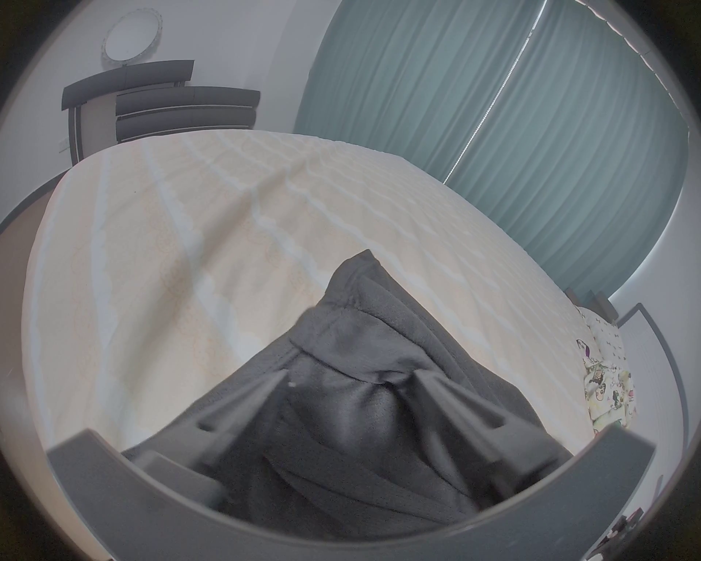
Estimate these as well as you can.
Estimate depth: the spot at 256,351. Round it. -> roughly 9 cm
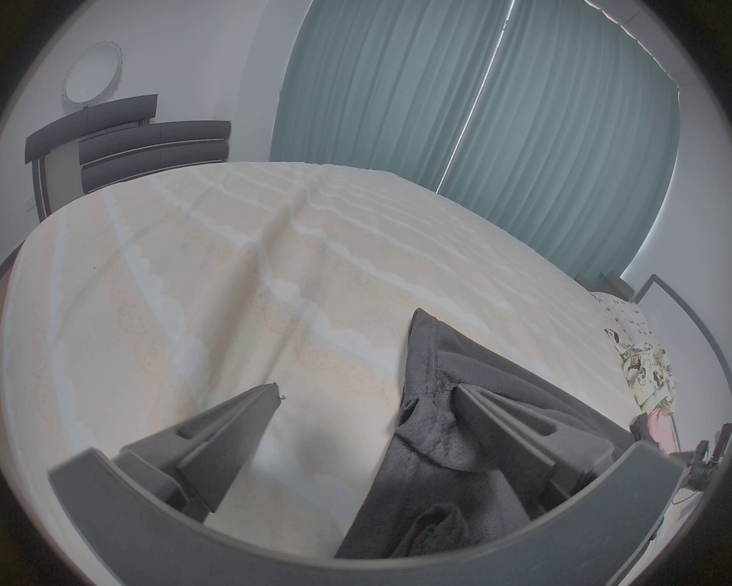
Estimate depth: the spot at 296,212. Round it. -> roughly 22 cm
